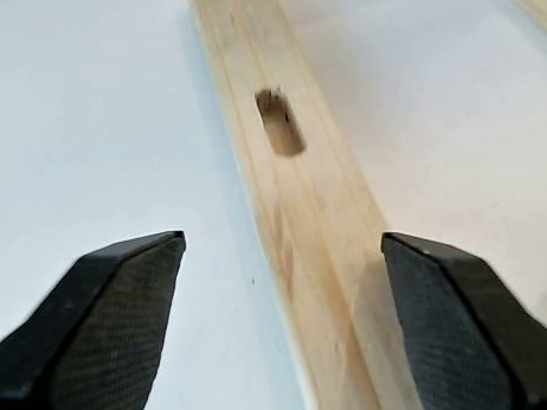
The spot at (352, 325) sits 9.6 centimetres from the camera.
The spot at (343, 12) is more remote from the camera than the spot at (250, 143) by 5.9 centimetres.
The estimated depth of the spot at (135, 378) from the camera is 7.2 centimetres.
